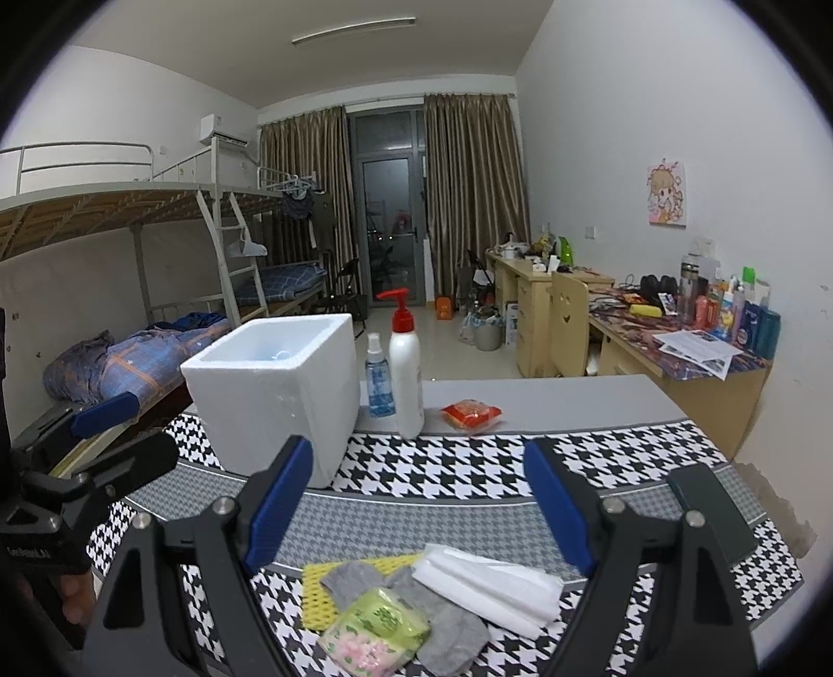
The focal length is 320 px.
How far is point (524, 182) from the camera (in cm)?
326.7
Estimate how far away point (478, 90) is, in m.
2.854
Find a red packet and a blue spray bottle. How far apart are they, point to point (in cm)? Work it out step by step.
Red packet: pixel (471, 413), depth ≈ 43.7 cm
Blue spray bottle: pixel (378, 379), depth ≈ 46.7 cm
Gap across the image ≈ 14.0 cm
Depth gap = 46.7 - 43.7 = 3.0 cm
Distance = √(gap across the image² + depth gap²) = √(14.0² + 3.0²) = 14.3 cm
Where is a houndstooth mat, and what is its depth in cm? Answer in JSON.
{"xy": [443, 463], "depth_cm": 37.9}
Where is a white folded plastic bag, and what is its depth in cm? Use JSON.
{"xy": [489, 578], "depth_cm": 19.9}
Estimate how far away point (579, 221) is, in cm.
207.4
